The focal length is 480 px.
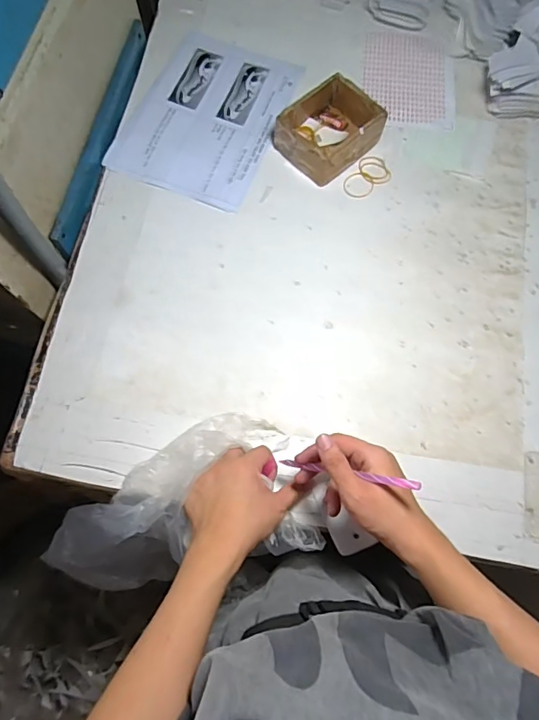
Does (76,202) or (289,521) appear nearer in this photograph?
(289,521)

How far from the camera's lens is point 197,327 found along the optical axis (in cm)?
62.6

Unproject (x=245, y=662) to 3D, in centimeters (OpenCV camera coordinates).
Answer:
(-1.8, 22.5, 35.5)

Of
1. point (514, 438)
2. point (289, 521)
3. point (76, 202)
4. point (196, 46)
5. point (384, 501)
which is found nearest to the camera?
point (384, 501)

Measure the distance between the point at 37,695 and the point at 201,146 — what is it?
1128 mm

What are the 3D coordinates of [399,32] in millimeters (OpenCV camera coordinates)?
(220, -553, 807)

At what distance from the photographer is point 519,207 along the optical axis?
69.4 cm

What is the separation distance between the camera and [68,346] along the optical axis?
599 mm

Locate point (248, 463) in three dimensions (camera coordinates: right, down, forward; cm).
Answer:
(-2.2, 10.9, 50.3)

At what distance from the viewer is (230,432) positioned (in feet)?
1.864

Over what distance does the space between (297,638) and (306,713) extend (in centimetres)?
6.1

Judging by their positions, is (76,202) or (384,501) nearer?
(384,501)

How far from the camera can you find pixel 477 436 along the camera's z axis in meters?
0.580

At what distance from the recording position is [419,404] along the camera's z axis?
1.935ft

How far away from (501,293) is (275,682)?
1.786 feet

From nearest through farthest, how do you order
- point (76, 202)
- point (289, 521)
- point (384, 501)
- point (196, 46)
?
point (384, 501) < point (289, 521) < point (76, 202) < point (196, 46)

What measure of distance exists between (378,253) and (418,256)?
58 mm

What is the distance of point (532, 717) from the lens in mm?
286

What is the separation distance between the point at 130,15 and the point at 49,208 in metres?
0.368

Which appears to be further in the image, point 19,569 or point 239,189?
point 19,569

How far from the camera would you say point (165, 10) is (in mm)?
812

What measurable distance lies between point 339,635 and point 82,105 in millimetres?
698

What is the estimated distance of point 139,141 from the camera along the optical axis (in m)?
0.711
